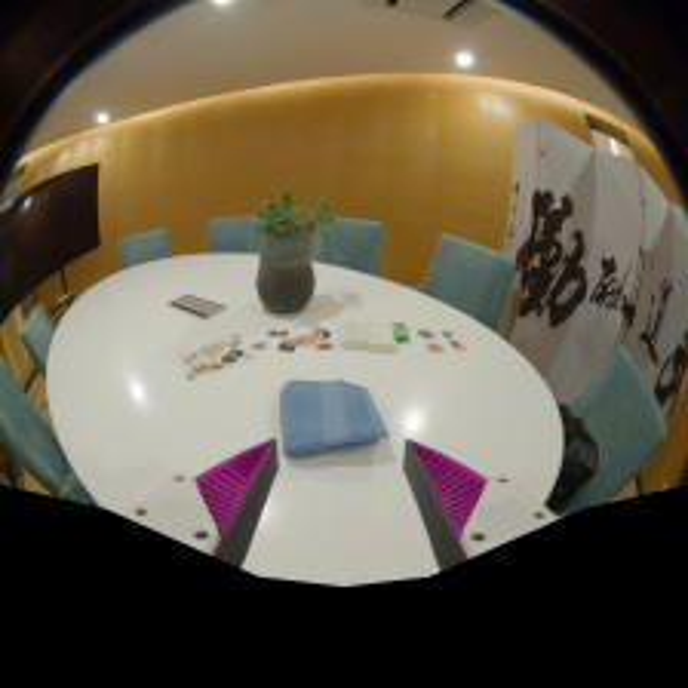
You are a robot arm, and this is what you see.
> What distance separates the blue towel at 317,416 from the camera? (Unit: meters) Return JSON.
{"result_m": 0.484}
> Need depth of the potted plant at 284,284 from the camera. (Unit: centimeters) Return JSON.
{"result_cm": 82.0}
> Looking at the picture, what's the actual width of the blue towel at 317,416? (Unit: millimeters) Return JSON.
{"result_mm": 181}
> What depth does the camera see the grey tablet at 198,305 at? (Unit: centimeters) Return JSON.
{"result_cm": 93.7}
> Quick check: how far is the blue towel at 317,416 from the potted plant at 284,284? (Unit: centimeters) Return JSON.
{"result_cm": 48.5}
